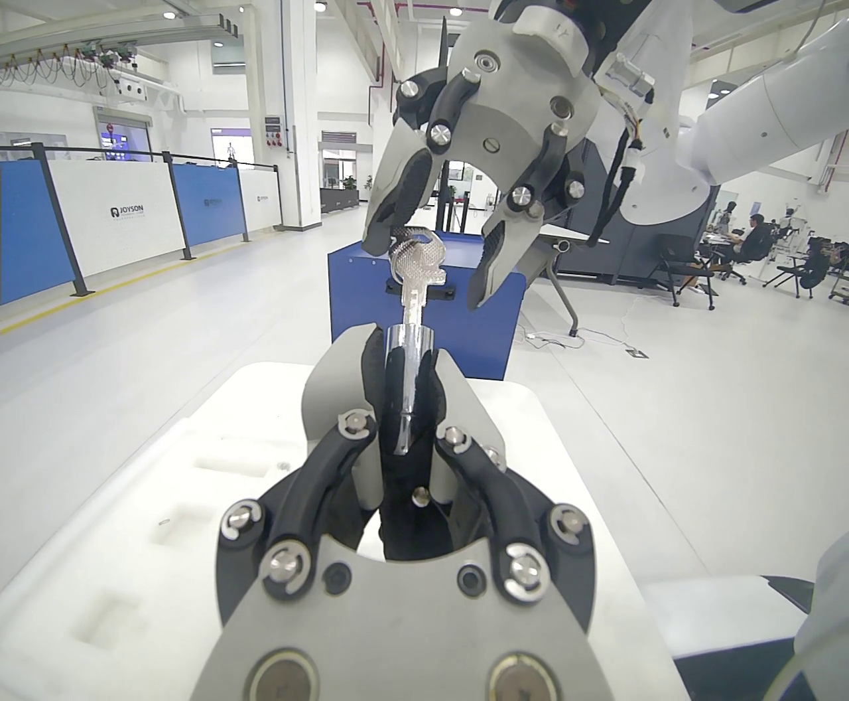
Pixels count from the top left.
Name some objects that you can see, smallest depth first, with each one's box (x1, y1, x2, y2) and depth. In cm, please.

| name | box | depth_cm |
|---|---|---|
| white foam tray | [0, 362, 686, 701] | 23.8 |
| white partition panel | [50, 160, 185, 276] | 290.4 |
| black office chair | [647, 234, 715, 311] | 373.0 |
| dark gray cabinet | [551, 140, 719, 283] | 384.0 |
| blue partition panel | [173, 164, 245, 246] | 417.2 |
| white partition panel | [239, 169, 282, 232] | 534.5 |
| dark gray cabinet | [320, 189, 359, 214] | 690.0 |

